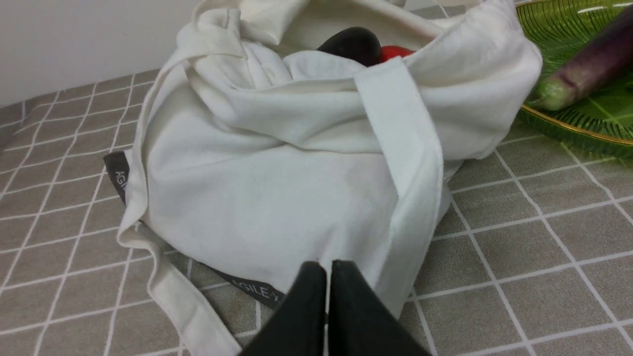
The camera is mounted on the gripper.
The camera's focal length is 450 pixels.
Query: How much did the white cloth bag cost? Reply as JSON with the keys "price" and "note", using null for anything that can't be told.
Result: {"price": null, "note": "The price can't be told from the photo."}
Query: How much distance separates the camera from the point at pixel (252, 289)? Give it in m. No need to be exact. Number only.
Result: 0.28
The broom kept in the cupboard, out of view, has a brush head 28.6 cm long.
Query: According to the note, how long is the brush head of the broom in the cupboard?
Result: 28.6 cm
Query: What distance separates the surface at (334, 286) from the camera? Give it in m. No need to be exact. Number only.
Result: 0.10
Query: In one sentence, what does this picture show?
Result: A white cloth bag with dark and red items inside sits on a grey surface with a grid of pale lines, beside a green tray holding a long purple vegetable, with black gripper fingers at the bottom edge.
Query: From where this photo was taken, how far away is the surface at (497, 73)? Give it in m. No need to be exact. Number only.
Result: 0.23
